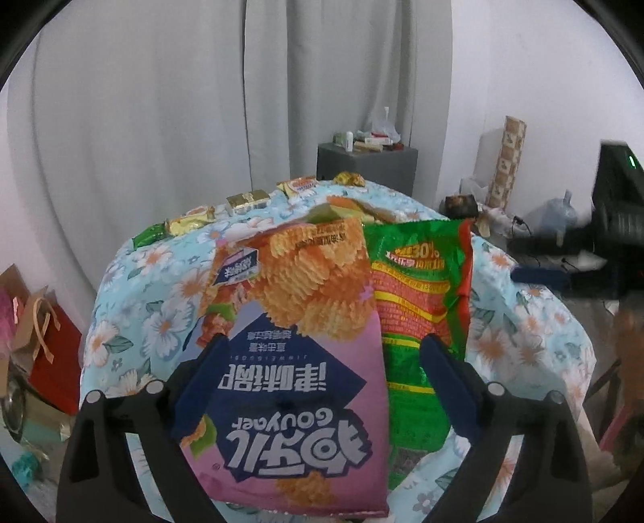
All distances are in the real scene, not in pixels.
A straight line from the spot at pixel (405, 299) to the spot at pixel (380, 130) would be 150.0 centimetres long.
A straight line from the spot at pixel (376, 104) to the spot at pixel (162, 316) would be 162.9 centimetres long.
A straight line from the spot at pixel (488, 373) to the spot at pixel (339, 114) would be 143.4 centimetres long.
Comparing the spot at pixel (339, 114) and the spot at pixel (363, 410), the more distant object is the spot at pixel (339, 114).
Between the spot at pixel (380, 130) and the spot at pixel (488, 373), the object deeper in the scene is the spot at pixel (380, 130).
